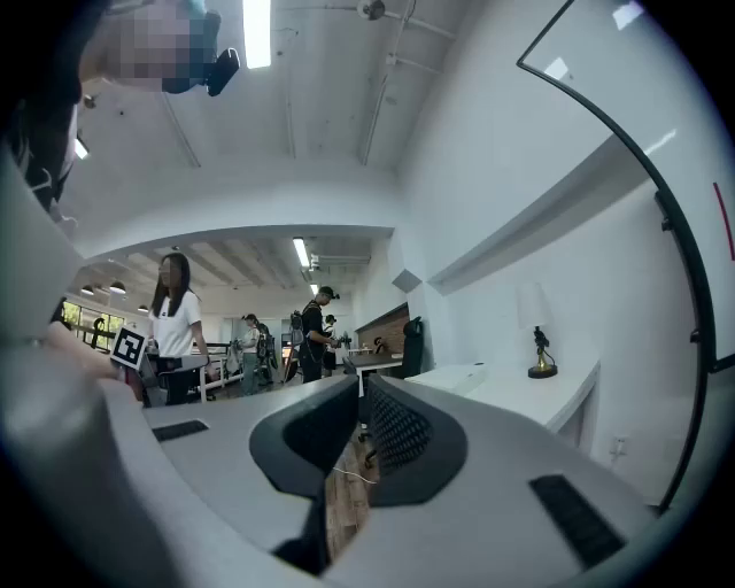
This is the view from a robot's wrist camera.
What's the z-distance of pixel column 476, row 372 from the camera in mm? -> 633 millimeters.
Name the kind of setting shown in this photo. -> An indoor office or workshop space
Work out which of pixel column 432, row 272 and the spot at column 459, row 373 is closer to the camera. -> The spot at column 459, row 373.
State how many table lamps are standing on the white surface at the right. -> One table lamp
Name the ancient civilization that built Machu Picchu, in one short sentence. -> Machu Picchu was built by the Inca civilization.
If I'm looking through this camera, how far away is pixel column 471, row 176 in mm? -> 883 millimeters.
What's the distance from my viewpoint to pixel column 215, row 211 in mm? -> 1514 millimeters.
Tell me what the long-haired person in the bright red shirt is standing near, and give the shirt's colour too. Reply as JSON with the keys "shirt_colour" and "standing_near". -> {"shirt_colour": "white, not red", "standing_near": "a table"}
